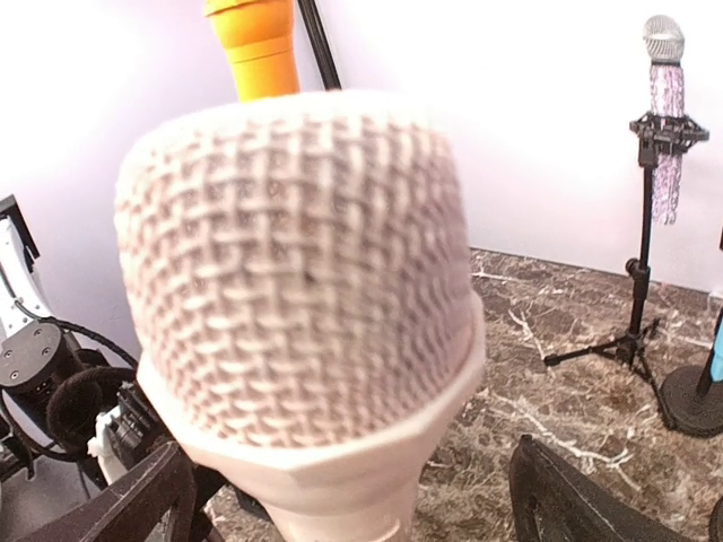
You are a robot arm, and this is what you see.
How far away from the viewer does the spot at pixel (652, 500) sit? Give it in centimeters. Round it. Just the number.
26
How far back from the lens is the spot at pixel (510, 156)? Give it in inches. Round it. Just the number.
26
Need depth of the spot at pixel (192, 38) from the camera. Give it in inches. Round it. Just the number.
25
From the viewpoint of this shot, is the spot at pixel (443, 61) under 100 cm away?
yes
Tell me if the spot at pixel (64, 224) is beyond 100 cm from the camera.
no
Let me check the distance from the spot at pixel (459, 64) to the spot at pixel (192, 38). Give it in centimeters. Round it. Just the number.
53
